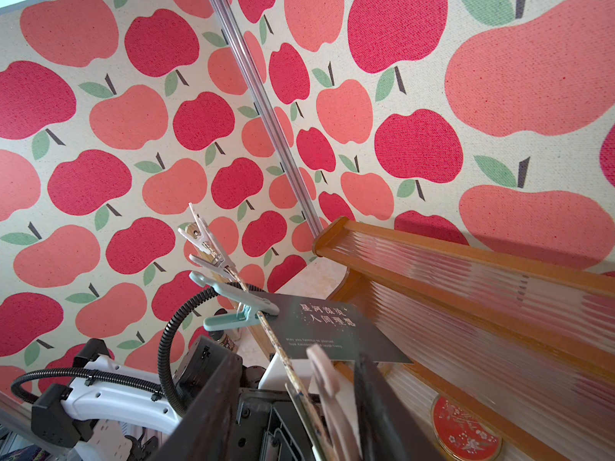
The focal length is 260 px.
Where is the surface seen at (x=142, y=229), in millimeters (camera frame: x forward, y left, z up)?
(748, 497, 3)

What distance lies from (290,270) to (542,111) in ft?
2.85

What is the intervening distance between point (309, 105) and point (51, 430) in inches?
28.77

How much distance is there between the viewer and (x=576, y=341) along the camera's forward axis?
260 millimetres

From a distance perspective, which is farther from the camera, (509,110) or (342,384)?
(509,110)

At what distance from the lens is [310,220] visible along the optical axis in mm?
1039

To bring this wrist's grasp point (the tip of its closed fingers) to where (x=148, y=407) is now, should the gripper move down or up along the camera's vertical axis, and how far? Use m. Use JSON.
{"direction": "down", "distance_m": 0.156}

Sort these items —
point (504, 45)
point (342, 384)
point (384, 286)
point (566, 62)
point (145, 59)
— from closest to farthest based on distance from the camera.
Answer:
point (342, 384) < point (566, 62) < point (504, 45) < point (384, 286) < point (145, 59)

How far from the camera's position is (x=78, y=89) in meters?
0.60

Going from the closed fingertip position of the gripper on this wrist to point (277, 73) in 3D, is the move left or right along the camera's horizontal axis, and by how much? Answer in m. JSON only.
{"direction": "left", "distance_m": 0.081}

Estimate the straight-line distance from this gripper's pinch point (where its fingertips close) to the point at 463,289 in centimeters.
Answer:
32.9

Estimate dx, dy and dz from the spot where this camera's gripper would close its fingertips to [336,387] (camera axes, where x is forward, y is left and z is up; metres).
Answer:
(0.000, -0.015, -0.006)

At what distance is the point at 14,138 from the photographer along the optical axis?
0.56 m

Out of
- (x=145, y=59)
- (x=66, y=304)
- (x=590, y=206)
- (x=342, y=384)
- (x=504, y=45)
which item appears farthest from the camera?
(x=66, y=304)

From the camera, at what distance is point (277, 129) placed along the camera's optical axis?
2.846 feet

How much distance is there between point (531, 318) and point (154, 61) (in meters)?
0.91

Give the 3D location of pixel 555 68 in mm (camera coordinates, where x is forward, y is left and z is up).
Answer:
(302, -278, 170)

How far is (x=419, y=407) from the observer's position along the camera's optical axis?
1.724ft

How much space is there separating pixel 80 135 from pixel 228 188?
1.317 feet

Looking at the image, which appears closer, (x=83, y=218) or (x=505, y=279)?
(x=505, y=279)

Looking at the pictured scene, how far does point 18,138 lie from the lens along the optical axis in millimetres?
566

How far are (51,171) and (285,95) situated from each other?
0.64 metres

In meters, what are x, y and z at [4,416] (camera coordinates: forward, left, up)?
(0.661, 0.813, -0.464)

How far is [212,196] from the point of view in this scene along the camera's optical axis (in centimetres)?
83.2

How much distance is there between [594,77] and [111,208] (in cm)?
95.1

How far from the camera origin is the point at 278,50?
0.66 m

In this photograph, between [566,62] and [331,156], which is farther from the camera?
[331,156]
